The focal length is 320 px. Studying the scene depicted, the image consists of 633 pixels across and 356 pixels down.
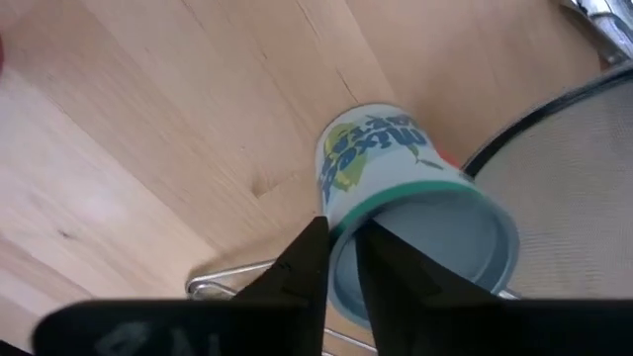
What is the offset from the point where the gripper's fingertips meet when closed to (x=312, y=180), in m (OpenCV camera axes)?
(-0.012, -0.017, 0.065)

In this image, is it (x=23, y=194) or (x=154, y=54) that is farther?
(x=23, y=194)

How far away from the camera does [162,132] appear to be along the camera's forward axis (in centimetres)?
15.8

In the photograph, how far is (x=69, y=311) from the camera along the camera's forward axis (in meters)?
0.033

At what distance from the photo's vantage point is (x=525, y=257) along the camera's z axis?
172mm

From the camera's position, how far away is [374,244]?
8.4cm

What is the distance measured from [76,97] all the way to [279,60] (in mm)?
96

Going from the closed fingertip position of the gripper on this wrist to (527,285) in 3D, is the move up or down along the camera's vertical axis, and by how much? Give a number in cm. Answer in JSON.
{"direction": "down", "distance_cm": 4.2}

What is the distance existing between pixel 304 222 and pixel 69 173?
0.127 metres

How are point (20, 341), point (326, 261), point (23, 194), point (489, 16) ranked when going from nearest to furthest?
1. point (326, 261)
2. point (489, 16)
3. point (23, 194)
4. point (20, 341)

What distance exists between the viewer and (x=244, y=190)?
17.5 centimetres

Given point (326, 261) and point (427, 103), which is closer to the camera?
point (326, 261)

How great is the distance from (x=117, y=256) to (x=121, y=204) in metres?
0.040

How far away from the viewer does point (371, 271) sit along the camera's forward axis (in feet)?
0.284

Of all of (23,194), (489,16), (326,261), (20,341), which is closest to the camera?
(326,261)

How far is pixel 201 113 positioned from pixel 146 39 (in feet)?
0.124

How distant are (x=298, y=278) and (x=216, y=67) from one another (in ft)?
0.377

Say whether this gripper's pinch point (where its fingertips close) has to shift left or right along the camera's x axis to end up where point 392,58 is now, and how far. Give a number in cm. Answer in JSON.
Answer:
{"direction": "right", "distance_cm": 2.5}

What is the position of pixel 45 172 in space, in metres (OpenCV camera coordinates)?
(-0.140, -0.003, 0.166)

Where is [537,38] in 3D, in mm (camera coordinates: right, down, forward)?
(101, -63, 144)

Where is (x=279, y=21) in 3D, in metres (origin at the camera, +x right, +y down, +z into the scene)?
(-0.015, -0.067, 0.137)

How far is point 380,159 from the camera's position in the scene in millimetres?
106

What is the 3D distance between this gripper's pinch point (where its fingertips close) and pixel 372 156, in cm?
2.7

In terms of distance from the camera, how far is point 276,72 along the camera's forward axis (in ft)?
0.482

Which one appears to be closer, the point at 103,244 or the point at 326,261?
the point at 326,261

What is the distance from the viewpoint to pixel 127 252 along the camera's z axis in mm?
192

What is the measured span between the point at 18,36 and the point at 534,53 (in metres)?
0.228
